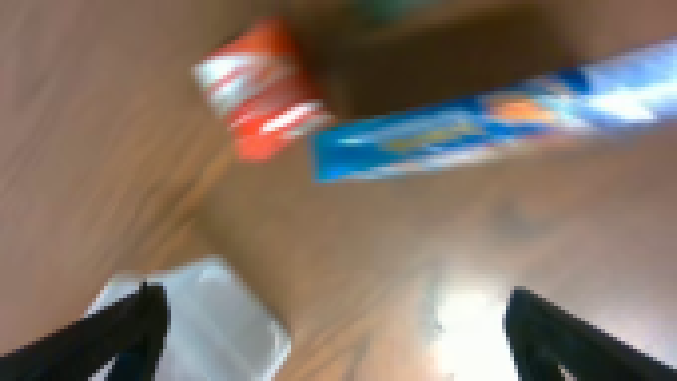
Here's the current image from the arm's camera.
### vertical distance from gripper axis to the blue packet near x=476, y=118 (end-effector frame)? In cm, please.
From the hand camera's perspective, the blue packet near x=476, y=118 is offset from the gripper centerline by 3.9 cm up.

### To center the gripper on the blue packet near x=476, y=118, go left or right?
In this image, the blue packet near x=476, y=118 sits on the gripper's right.

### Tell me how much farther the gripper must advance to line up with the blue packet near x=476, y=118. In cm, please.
Only counting the approach direction, the blue packet near x=476, y=118 is forward of the fingertip plane by 7.0 cm.

